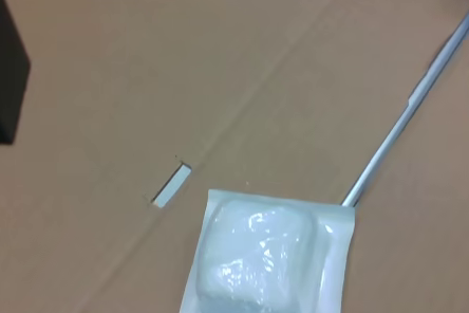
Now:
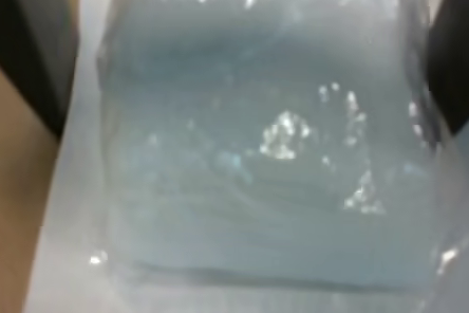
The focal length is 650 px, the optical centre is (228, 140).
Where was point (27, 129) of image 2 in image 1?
[158, 268]
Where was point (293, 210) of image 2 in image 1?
[249, 311]
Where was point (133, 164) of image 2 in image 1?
[197, 292]
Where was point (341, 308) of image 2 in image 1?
out of view
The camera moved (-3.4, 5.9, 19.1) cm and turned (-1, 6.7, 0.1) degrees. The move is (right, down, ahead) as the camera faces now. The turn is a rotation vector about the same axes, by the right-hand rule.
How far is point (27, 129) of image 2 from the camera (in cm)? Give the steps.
Match in image 1: (158, 268)
Lens distortion: small
With the camera's turn undone = (158, 268) rotated by (1, -6.7, -0.1) degrees = (80, 259)
Shift in y = 259 − 129 = 130 px
Pixels from centre = 259 − 140 = 119 px
Depth = (focal length × move down − pixels from centre × move ahead) ÷ shift = (650 × 5.9 − 119 × 19.1) ÷ 130 = (3835 − 2272.9) ÷ 130 = 1562.1 ÷ 130 = 12.0 cm
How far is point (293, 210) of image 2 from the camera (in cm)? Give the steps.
Match in image 1: (249, 311)
Lens distortion: small
With the camera's turn undone = (249, 311) rotated by (1, -6.7, -0.1) degrees = (173, 299)
Shift in x = 173 − 293 = -120 px
Pixels from centre = 173 − 228 = -55 px
Depth = (focal length × move right − pixels from centre × move ahead) ÷ shift = (650 × (-3.4) − (-55) × 19.1) ÷ (-120) = (-2210 − (-1050.5)) ÷ (-120) = -1159.5 ÷ (-120) = 9.7 cm
